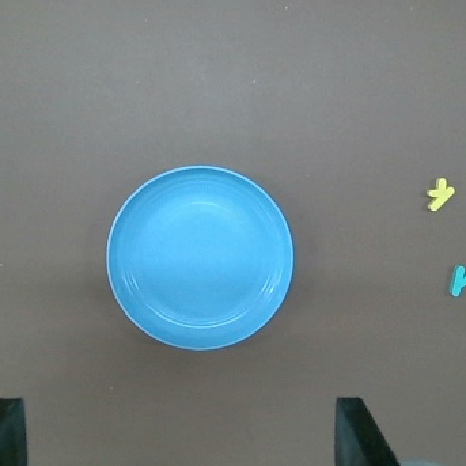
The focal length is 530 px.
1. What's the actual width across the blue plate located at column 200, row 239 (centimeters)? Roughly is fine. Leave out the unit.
20
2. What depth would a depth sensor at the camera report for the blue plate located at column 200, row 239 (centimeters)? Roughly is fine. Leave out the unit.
57
